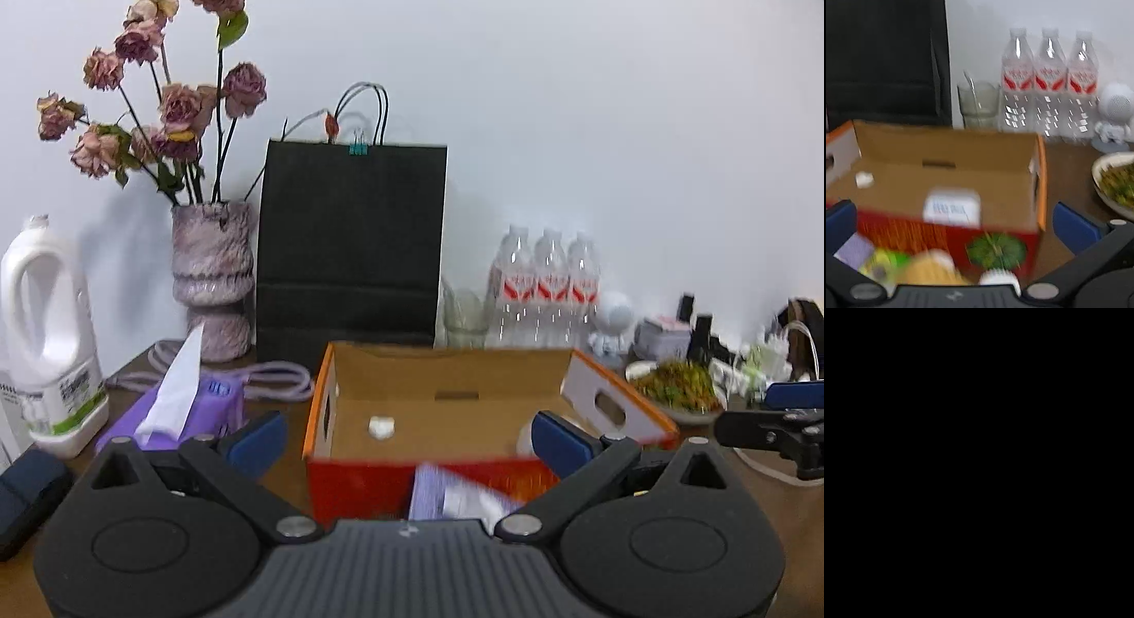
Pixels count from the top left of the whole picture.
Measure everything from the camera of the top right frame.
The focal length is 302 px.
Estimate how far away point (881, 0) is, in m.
0.525
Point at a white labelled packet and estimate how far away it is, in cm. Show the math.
Position in the image: (953, 206)
Edge pixels: (923, 208), (980, 208)
Apparent size = 980 - 923 = 57 px
Real size: about 6.5 cm
Depth = focal length * real size / apparent size = 302 * 6.5 / 57 = 34.4 cm
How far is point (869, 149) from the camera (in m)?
0.536
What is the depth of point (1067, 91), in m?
0.545
